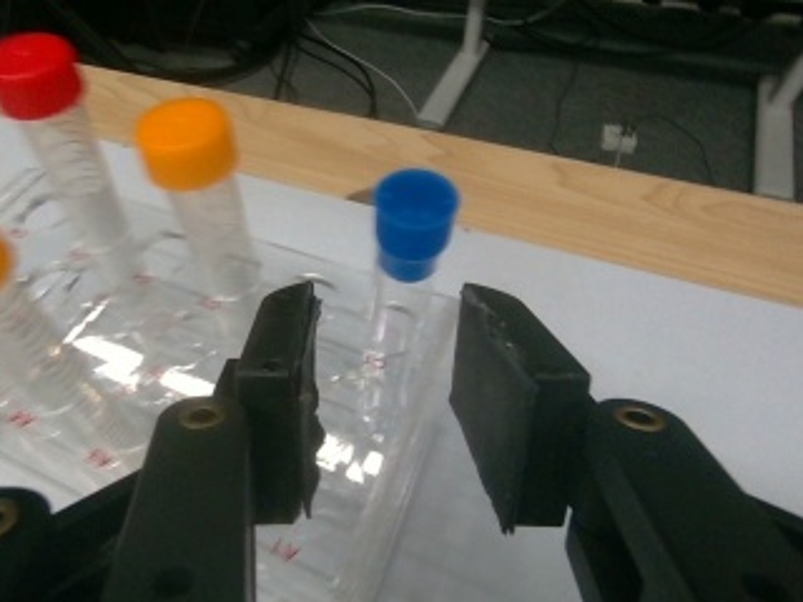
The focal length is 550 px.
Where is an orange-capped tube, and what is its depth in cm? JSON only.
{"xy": [184, 134], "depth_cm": 11.5}
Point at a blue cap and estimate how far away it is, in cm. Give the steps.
Position in the image: (417, 196)
Endpoints: (377, 224), (452, 224)
Size in pixels = 452 - 377 = 75 px
True size ≈ 1.4 cm
Distance from the camera = focal length · true size / size in pixels = 550 · 1.4 / 75 = 10.3 cm
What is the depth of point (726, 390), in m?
0.205
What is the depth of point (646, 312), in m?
0.229
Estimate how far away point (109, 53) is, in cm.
138.4
